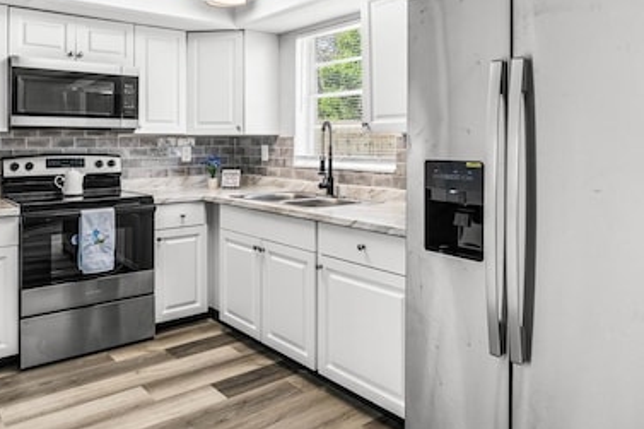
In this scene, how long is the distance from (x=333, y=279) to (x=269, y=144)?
183 centimetres

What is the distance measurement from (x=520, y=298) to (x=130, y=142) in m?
3.03

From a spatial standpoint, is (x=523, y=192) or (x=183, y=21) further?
(x=183, y=21)

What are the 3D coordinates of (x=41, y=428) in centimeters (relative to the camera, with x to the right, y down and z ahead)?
(-122, 92, 241)

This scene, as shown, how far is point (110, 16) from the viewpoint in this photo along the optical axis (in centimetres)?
336

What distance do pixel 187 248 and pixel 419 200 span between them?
6.79ft

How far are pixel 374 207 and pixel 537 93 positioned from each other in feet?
4.79

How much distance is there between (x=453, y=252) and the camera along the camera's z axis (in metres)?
1.92

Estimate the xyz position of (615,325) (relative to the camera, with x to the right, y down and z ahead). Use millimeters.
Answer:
(767, 284, 1572)

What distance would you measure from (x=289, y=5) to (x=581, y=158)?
219cm

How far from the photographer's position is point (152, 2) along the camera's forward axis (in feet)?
10.9

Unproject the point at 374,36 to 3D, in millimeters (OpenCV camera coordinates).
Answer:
(265, -904, 2764)

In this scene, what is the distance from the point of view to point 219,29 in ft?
12.6

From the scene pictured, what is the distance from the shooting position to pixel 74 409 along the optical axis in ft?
8.46

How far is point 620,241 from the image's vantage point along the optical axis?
154cm

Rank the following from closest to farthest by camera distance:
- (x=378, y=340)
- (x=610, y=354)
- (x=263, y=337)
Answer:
(x=610, y=354) → (x=378, y=340) → (x=263, y=337)

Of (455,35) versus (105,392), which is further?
(105,392)

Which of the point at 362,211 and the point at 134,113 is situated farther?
the point at 134,113

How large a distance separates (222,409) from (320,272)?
0.78m

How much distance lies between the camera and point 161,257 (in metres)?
3.52

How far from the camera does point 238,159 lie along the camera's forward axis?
4512mm

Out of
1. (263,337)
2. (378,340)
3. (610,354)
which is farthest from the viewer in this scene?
(263,337)

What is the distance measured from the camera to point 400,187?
3.31 meters
